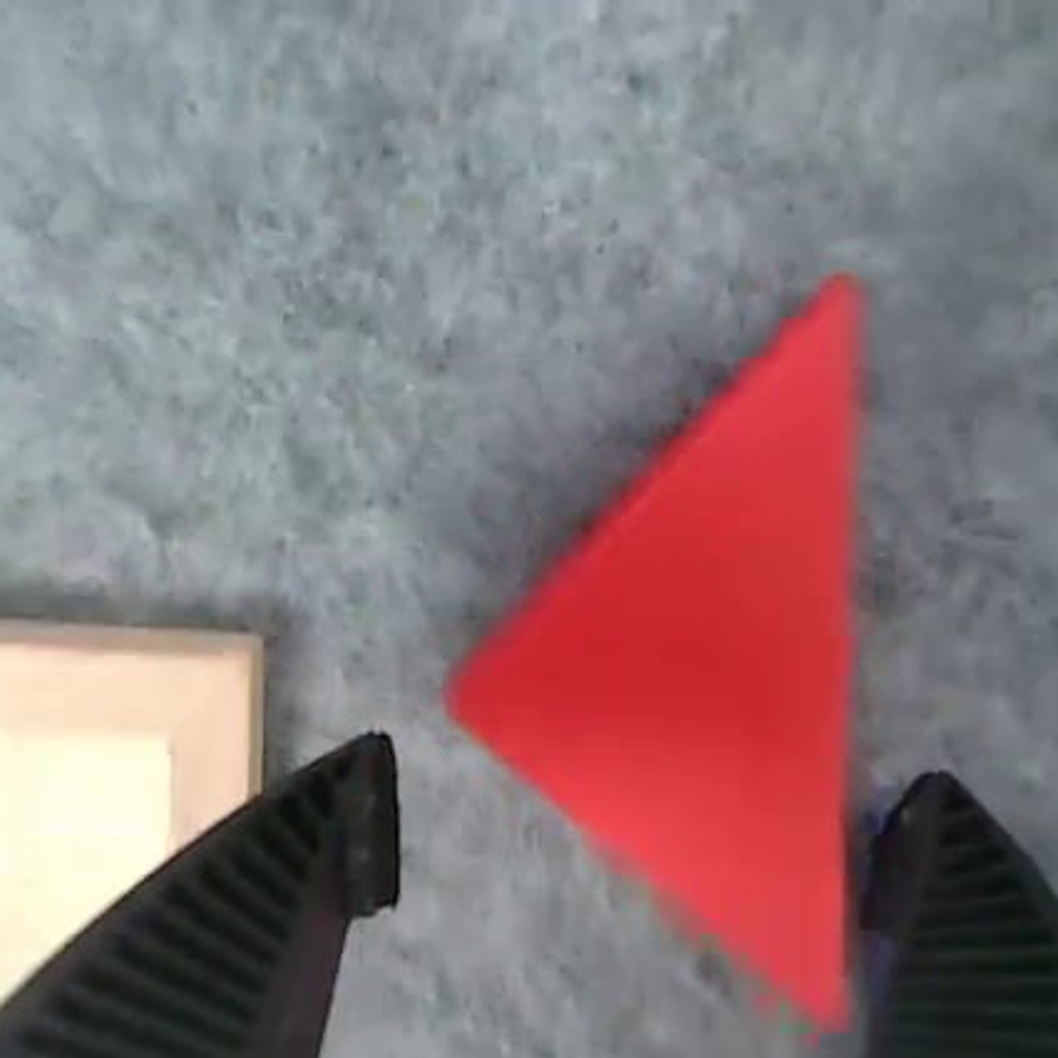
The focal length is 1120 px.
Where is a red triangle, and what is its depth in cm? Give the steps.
Location: (664, 689)
Edge pixels: (486, 644), (851, 652)
Size in pixels = √((851 − 486)² + (652 − 644)²) = 365 px
Actual size ≈ 4.5 cm
Depth = focal length × actual size ÷ size in pixels = 1120 × 4.5 ÷ 365 = 13.8 cm
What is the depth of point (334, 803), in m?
0.112
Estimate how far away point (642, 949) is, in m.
0.154
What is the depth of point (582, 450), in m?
0.137
